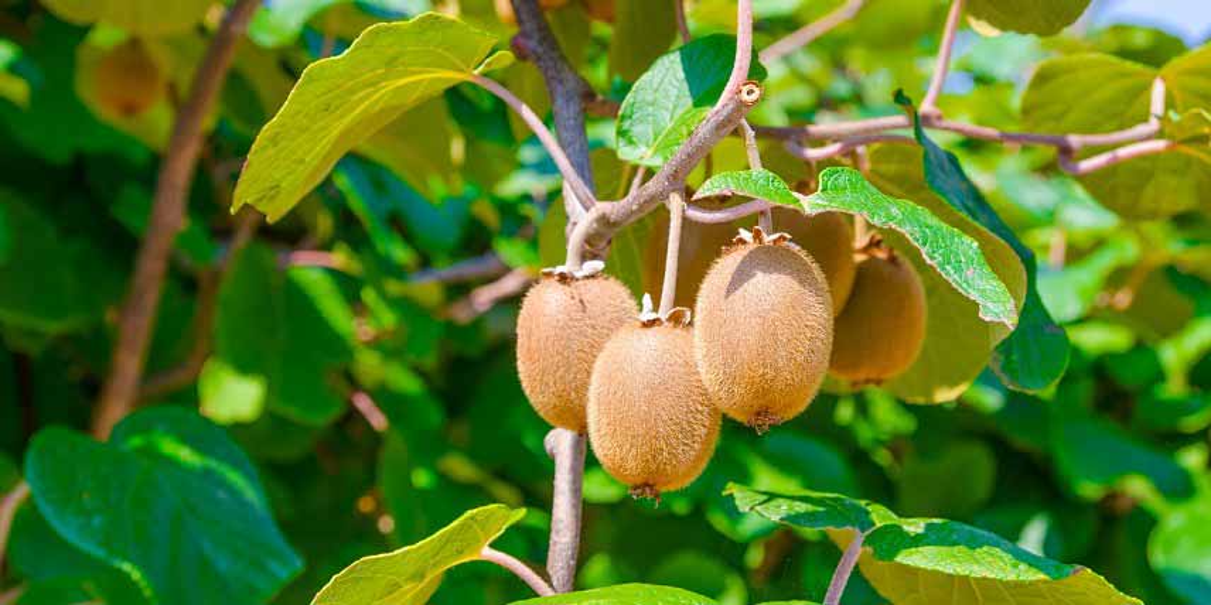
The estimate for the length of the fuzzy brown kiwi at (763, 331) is sixty-four millimetres.
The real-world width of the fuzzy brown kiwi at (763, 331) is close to forty-four millimetres.
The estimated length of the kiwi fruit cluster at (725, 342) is one hundred thirty-three millimetres.
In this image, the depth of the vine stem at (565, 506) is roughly six hundred seventy millimetres.
